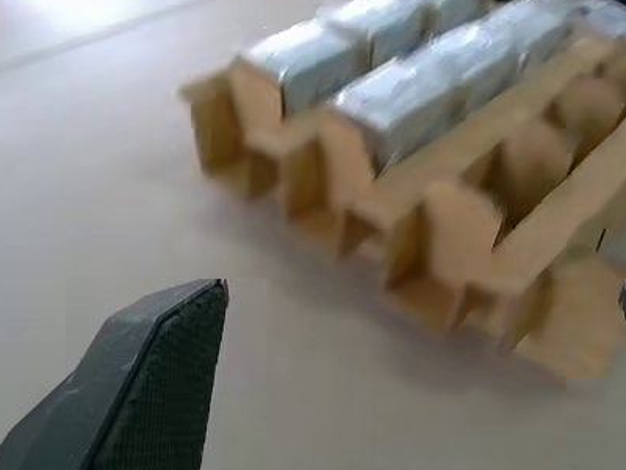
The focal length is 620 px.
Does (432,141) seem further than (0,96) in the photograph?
No

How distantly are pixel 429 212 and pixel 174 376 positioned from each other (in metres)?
0.125

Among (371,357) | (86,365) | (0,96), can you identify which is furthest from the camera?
(0,96)

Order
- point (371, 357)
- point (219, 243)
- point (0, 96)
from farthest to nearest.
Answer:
point (0, 96)
point (219, 243)
point (371, 357)

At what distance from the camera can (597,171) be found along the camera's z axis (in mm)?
202

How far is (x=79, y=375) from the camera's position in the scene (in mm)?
69

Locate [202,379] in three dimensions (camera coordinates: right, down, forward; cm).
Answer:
(-1.6, 2.1, 9.1)

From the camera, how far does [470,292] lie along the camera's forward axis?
0.594ft

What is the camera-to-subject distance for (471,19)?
0.961 ft

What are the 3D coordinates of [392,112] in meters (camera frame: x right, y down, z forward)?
(0.026, -0.040, 0.202)

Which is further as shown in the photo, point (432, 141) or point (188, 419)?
point (432, 141)

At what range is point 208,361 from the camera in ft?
0.309

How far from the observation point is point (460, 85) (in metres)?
0.222

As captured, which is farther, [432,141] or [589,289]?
[432,141]

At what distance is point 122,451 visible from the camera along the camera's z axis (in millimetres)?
64

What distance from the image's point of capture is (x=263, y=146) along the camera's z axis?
213 mm

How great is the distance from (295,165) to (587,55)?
0.487 feet

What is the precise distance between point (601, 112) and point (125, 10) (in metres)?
0.231

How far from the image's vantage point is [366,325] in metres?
0.182

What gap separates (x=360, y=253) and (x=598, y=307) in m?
0.075

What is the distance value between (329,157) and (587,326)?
0.326ft

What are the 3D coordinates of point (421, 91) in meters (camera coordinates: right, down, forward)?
(0.037, -0.049, 0.212)

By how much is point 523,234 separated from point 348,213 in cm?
5.6
